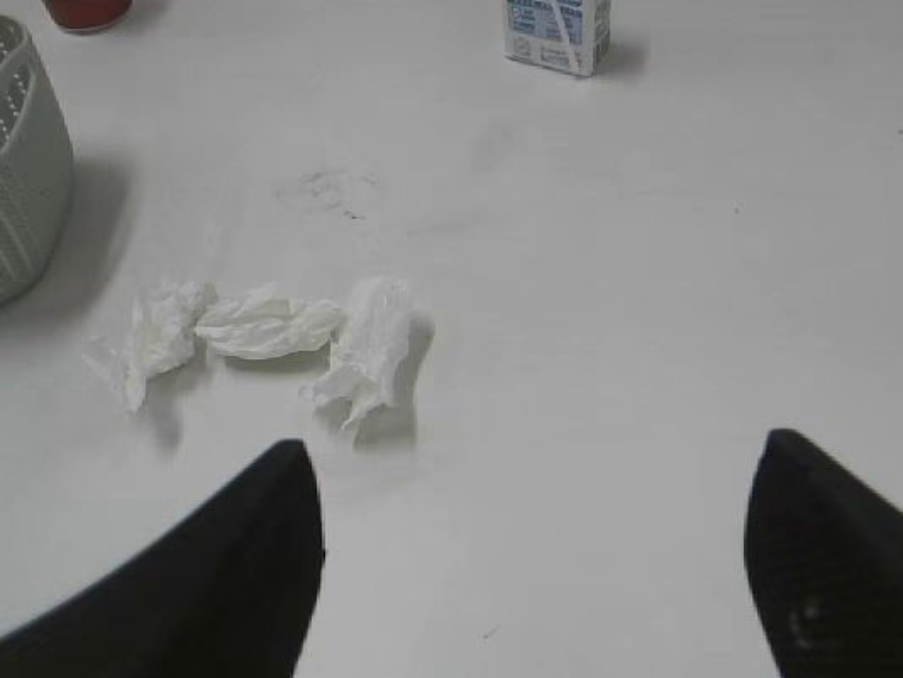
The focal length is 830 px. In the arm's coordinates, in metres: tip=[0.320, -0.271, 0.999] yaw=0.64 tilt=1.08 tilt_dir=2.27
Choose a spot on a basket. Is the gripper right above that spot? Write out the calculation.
Basket: at (36, 143)
Going straight down, the gripper lands: below the image
Offset right in the image ≈ -0.265 m
Offset up in the image ≈ 0.284 m
Image right, in the arm's axes = (cos(yaw), sin(yaw)) = (cos(0.64), sin(0.64)) = (0.802, 0.597)
Image up, in the arm's axes = (-sin(yaw), cos(yaw)) = (-0.597, 0.802)
Move = offset right × image right + offset up × image up = -0.265 × (0.802, 0.597) + 0.284 × (-0.597, 0.802) = (-0.382, 0.070) m
New position = tip + move = (0.320, -0.271) + (-0.382, 0.070) = (-0.062, -0.201) m
Length of the move = √((-0.382)² + 0.070²) = 0.388 m
Lined up (within 0.02 m)? 0.388 ≥ 0.02, so no
